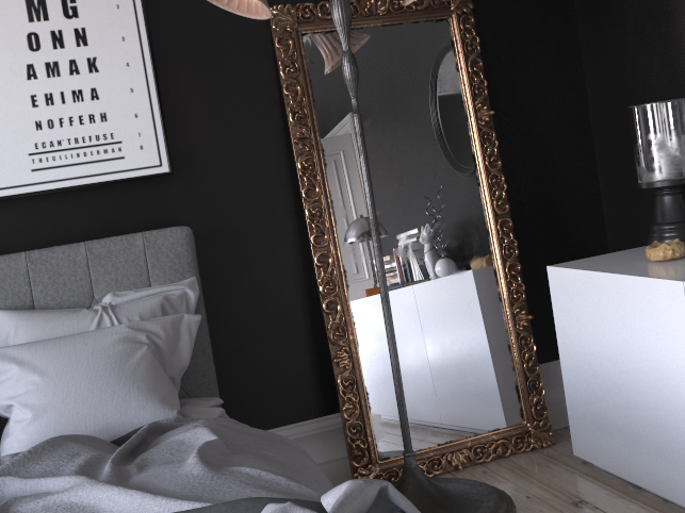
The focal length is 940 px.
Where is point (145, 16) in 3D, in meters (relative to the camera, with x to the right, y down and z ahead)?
(-0.83, -1.01, 3.97)

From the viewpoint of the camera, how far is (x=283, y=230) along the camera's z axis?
4252 mm

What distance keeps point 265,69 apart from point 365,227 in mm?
835

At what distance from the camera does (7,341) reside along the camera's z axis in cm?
365

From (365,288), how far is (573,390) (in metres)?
1.00

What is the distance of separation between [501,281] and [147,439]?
1953 millimetres

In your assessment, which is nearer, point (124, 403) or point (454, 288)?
point (124, 403)

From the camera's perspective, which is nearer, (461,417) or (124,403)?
(124,403)

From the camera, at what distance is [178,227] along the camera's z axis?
3.98 metres

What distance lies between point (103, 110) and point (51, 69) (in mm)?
260

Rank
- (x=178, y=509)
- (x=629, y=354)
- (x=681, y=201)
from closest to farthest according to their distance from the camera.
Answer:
1. (x=178, y=509)
2. (x=629, y=354)
3. (x=681, y=201)

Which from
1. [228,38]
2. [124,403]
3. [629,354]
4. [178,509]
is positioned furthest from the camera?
[228,38]

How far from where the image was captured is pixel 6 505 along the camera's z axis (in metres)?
2.49

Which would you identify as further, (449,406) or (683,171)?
(449,406)

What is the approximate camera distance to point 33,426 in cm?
321

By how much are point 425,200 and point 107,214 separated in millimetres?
1415

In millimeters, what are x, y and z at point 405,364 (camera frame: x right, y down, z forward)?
(284, 486, 4275)

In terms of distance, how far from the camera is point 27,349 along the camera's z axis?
340 cm

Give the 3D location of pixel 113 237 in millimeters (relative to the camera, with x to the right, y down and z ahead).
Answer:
(-940, -78, 3908)

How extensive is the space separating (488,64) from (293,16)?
1.00 m

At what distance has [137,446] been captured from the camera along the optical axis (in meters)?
3.01

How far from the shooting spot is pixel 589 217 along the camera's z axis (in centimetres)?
471

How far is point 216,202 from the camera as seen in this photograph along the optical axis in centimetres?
416
